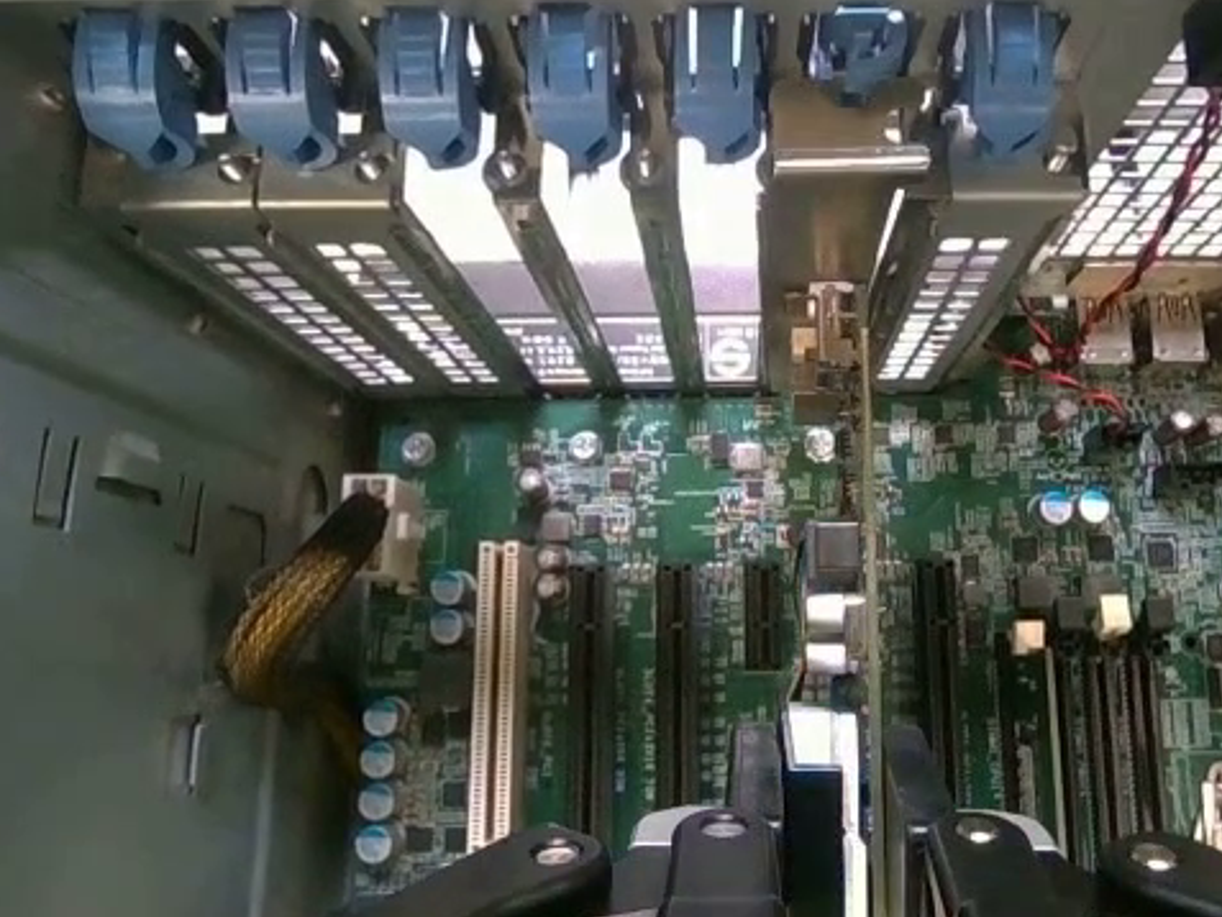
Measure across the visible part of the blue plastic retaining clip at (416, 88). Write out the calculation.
True size ~ 1.3 cm
Edge pixels: (381, 92), (478, 82)
Apparent size = sqrt((478 - 381)**2 + (92 - 82)**2) = 98 px
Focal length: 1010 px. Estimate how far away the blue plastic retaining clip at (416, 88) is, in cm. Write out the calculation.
Distance = focal length * true size / apparent size = 1010 * 1.3 / 98 = 13.4 cm
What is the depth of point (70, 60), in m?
0.142
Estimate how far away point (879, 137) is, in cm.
14.9
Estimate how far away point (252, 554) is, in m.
0.204
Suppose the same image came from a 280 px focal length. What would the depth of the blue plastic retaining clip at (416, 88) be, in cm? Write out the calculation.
Distance = focal length * true size / apparent size = 280 * 1.3 / 98 = 3.7 cm
